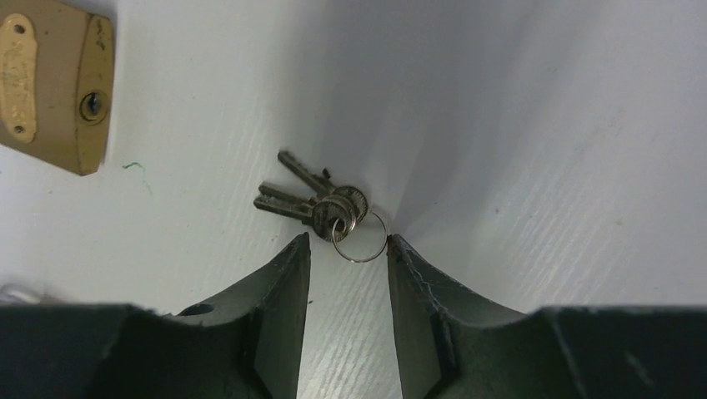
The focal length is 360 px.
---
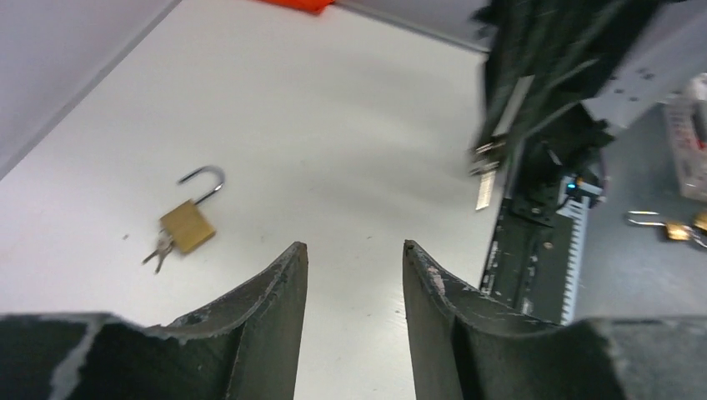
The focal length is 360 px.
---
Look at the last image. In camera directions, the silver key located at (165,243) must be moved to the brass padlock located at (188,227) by 1.2 inches right, 0.9 inches up and 0.1 inches forward.
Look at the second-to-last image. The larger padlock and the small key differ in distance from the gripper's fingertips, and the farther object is the larger padlock.
